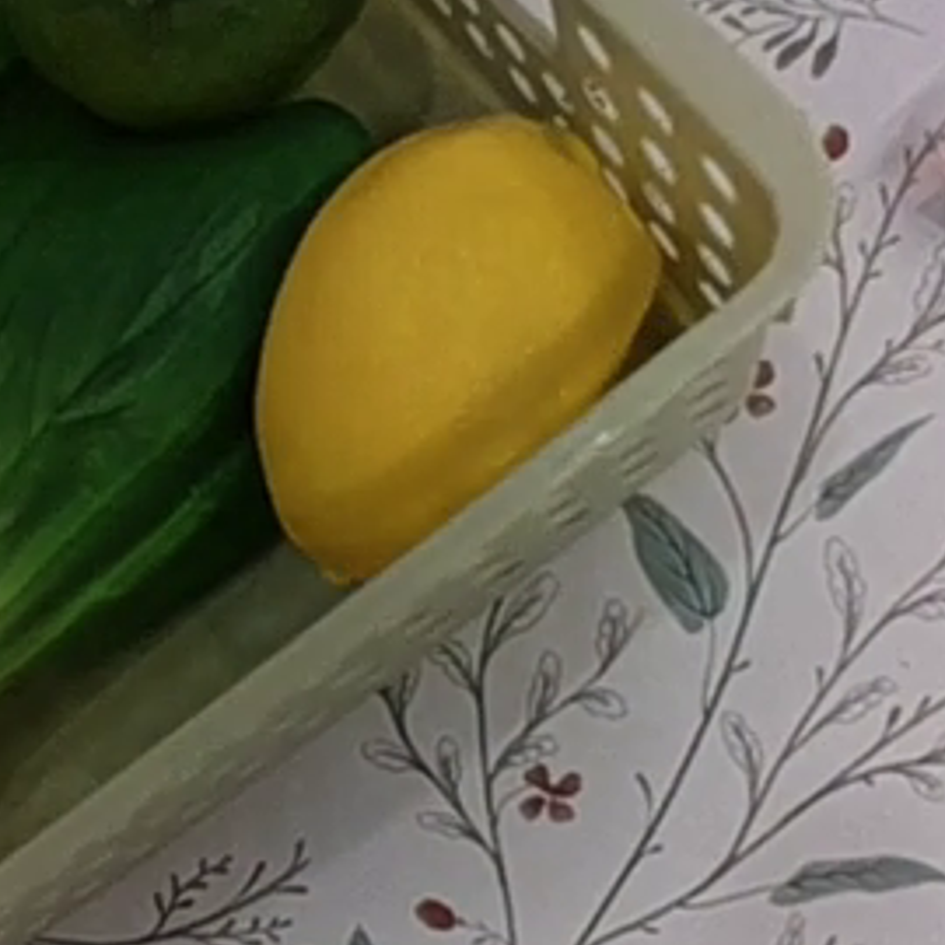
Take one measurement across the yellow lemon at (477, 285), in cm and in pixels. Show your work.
Real size: about 7.1 cm
Opposite edges: (263, 454), (607, 184)
Size in pixels = sqrt((607 - 263)^2 + (454 - 184)^2) = 437 px
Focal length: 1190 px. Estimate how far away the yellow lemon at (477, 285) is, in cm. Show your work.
Distance from the camera = focal length * real size / size in pixels = 1190 * 7.1 / 437 = 19.3 cm
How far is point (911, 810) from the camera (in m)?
0.204
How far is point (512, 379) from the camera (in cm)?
17.6
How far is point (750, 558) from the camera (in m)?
0.222
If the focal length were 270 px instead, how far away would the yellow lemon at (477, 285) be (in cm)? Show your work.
Distance from the camera = focal length * real size / size in pixels = 270 * 7.1 / 437 = 4.4 cm
